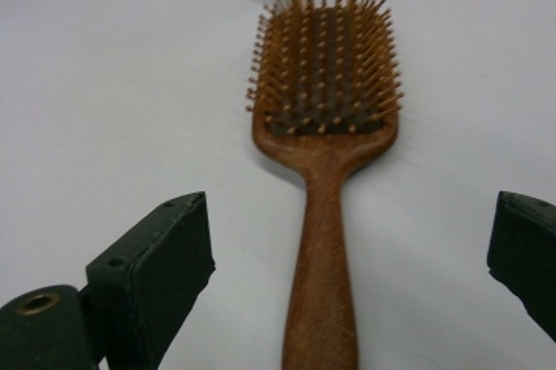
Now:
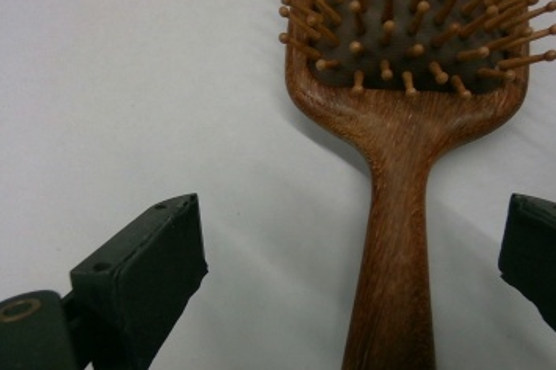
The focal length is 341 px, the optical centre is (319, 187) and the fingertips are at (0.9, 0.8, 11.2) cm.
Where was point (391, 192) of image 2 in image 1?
[317, 190]
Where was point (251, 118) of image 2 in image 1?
[230, 163]
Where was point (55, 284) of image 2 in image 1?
[71, 279]
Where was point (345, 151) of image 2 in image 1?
[289, 175]
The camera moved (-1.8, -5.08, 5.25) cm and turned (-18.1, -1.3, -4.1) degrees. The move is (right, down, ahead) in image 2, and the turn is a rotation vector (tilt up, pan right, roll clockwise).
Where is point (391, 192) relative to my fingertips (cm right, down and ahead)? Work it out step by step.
Same point in image 1: (317, 190)
Lens distortion: small
Corrected for the turn = (317, 190) rotated by (18.1, 1.3, 4.1) degrees = (329, 79)
Disparity in y = 79 - 192 = -113 px
Pixels from centre = 79 - 187 = -108 px
Depth = (focal length · move down - pixels from centre · move ahead) / disparity = (341 · (-5.08) - (-108) · 5.25) / (-113) = (-1732.28 - (-567)) / (-113) = -1165.28 / (-113) = 10.3 cm
Right of the camera = (x - centre x) · depth / focal length = (391 - 319) · 10.3 / 341 = 2.2 cm
Down from the camera = (y - centre y) · depth / focal length = (192 - 187) · 10.3 / 341 = 0.2 cm
From the fingertips = (right, down, depth) - fingertips = (2.2, 0.2, 10.3) - (0.9, 0.8, 11.2) = (1.3, -0.6, -0.9) cm
Between the fingers? yes
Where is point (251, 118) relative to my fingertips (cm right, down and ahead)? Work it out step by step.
Same point in image 1: (230, 163)
Lens distortion: small
Corrected for the turn = (230, 163) rotated by (18.1, 1.3, 4.1) degrees = (238, 42)
Disparity in y = 42 - 118 = -76 px
Pixels from centre = 42 - 187 = -145 px
Depth = (focal length · move down - pixels from centre · move ahead) / disparity = (341 · (-5.08) - (-145) · 5.25) / (-76) = (-1732.28 - (-761.25)) / (-76) = -971.03 / (-76) = 12.8 cm
Right of the camera = (x - centre x) · depth / focal length = (251 - 319) · 12.8 / 341 = -2.6 cm
Down from the camera = (y - centre y) · depth / focal length = (118 - 187) · 12.8 / 341 = -2.6 cm
From the fingertips = (right, down, depth) - fingertips = (-2.6, -2.6, 12.8) - (0.9, 0.8, 11.2) = (-3.5, -3.4, 1.6) cm
Between the fingers? no
